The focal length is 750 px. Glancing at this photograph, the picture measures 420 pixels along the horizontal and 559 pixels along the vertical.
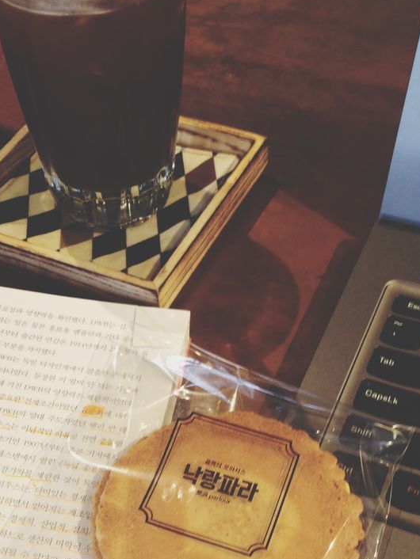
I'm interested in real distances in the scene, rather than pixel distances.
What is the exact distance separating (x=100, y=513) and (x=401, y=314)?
22 cm

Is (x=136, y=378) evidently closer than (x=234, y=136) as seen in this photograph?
Yes

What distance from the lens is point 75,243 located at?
54 cm

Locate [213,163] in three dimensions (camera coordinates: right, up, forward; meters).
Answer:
(0.00, 0.09, 0.60)

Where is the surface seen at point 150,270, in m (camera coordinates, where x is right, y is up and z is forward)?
(-0.04, 0.01, 0.52)

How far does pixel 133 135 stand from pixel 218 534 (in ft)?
0.93

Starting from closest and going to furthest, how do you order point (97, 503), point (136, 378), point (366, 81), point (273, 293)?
point (97, 503)
point (136, 378)
point (273, 293)
point (366, 81)

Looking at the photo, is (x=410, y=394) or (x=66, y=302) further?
(x=66, y=302)

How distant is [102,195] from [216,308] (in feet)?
0.38

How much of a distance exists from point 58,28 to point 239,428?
0.86ft

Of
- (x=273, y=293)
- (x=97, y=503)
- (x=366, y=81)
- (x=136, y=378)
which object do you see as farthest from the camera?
(x=366, y=81)

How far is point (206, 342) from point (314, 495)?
0.16m

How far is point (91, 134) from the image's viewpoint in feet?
1.69

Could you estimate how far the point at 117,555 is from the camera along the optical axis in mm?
356

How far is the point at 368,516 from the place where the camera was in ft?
1.27

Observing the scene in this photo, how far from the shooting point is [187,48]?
30.0 inches

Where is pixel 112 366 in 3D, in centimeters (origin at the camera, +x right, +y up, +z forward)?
(-6, -5, 46)

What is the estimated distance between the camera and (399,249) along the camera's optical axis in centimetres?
52

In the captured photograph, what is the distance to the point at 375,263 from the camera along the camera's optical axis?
0.51 meters

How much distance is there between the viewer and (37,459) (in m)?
0.42

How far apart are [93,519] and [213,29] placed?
56 cm

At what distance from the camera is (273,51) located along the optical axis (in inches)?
29.8
